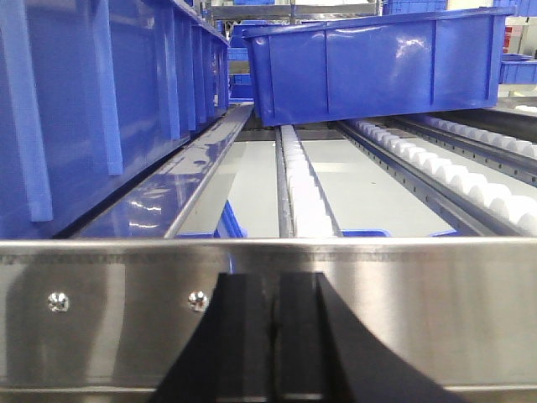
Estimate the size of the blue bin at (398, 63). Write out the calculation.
Actual size: about 43.0 cm
Edges: (252, 77), (500, 55)
Apparent size = sqrt((500 - 252)^2 + (77 - 55)^2) = 249 px
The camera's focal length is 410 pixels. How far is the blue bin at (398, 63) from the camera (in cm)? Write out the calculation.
Distance = focal length * actual size / apparent size = 410 * 43.0 / 249 = 70.8 cm
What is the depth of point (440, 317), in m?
0.159
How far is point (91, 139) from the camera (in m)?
0.260
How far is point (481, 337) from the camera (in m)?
0.159
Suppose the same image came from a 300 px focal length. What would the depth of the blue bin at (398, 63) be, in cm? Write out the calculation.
Distance = focal length * actual size / apparent size = 300 * 43.0 / 249 = 51.8 cm
